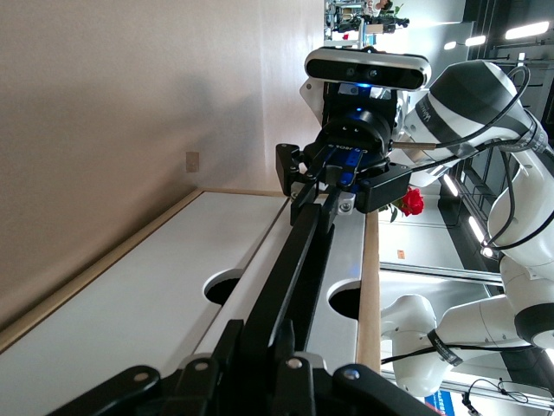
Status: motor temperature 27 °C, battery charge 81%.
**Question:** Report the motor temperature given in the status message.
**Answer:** The motor temperature is 27 °C.

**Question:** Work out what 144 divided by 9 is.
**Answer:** It is 16.

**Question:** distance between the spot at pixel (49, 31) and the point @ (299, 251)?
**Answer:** 20.2 cm.

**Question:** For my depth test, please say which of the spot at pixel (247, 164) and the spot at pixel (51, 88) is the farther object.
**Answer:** The spot at pixel (247, 164).

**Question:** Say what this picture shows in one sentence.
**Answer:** A white robot arm with a black gripper and a camera mounted on it reaches over a white surface with wooden edges, seen from another gripper's camera.

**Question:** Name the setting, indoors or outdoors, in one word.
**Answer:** Indoors

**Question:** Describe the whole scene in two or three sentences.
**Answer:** A white robot arm with dark joints and loose black cables holds a black gripper with a silver and black camera above a white surface that has round holes and wooden edges. A red flower is visible behind the arm, and the black fingers of the gripper carrying this camera extend in from the bottom. The view is turned on its side, with a plain beige area on the left and bright ceiling lights on the right.

